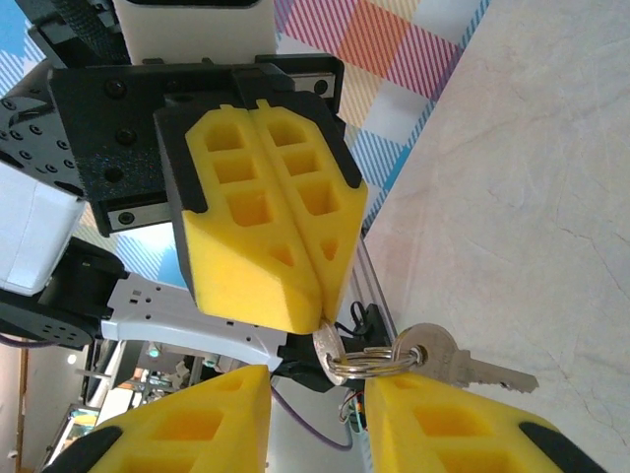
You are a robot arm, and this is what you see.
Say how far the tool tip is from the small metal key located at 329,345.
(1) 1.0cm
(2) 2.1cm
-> (1) 1.0cm
